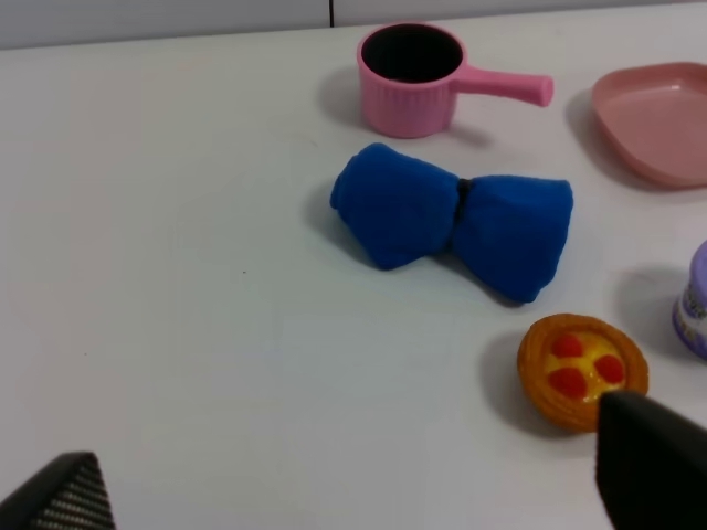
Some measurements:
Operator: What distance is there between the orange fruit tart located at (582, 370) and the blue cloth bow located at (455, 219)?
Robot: about 0.131 m
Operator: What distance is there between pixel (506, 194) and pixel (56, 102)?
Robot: about 0.438 m
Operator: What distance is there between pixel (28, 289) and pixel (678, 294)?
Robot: about 0.457 m
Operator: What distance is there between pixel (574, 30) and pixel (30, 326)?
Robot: about 0.570 m
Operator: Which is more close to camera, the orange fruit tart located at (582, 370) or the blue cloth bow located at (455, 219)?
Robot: the orange fruit tart
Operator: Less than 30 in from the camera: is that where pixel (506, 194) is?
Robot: yes
